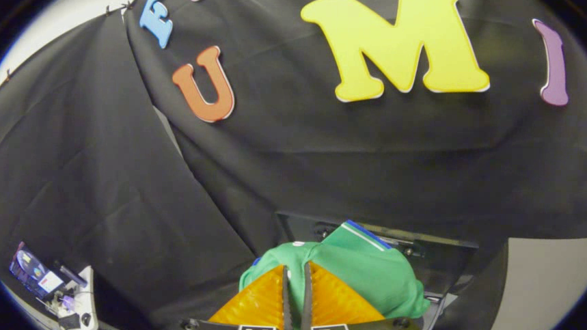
Checking: how far is point 478,195 from my camera right now? From the lens, point 478,195 is about 0.466 metres away.
Checking: how far is point 279,200 from my camera right now? From the lens, point 279,200 is about 0.928 metres away.
Checking: how far is point 242,169 from my camera right now? From the lens, point 242,169 is about 0.897 metres away.
Checking: how far is point 115,158 from my camera right now? From the lens, point 115,158 is about 0.791 metres away.
